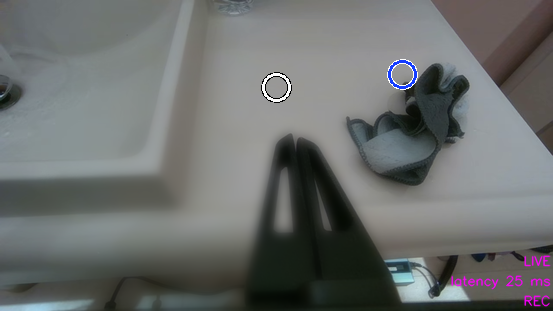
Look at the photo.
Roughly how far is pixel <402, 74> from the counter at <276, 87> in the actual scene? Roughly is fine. approximately 17 centimetres
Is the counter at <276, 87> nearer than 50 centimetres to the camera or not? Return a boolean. true
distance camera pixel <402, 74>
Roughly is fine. approximately 36 centimetres
